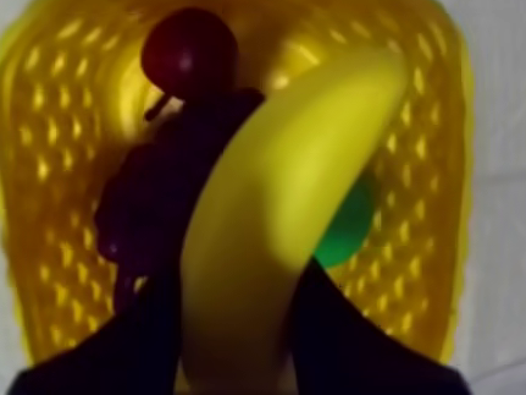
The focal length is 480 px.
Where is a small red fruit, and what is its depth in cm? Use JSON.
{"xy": [189, 50], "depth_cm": 21.0}
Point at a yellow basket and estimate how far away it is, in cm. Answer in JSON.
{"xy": [39, 94], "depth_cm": 17.4}
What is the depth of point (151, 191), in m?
0.213
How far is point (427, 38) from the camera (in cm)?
17.9
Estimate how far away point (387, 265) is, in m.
0.241
